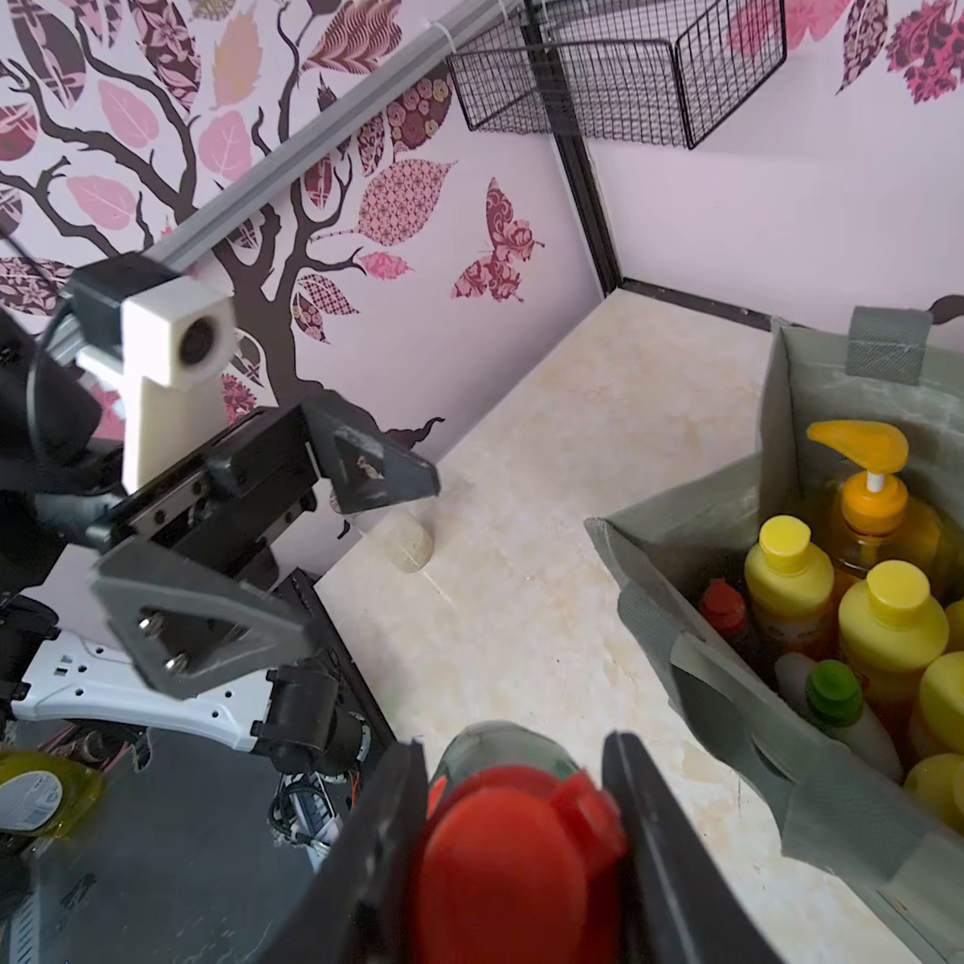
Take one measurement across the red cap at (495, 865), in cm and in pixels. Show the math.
Physical size ~ 2.5 cm
Opposite edges: (418, 865), (614, 865)
Size in pixels = 614 - 418 = 196 px
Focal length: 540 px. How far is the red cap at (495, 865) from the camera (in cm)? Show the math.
Distance from the camera = focal length * physical size / size in pixels = 540 * 2.5 / 196 = 6.9 cm
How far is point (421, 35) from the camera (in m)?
0.67
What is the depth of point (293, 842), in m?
0.59
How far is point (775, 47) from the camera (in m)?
0.55
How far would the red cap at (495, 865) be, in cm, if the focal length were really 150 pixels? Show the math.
Distance from the camera = focal length * physical size / size in pixels = 150 * 2.5 / 196 = 1.9 cm
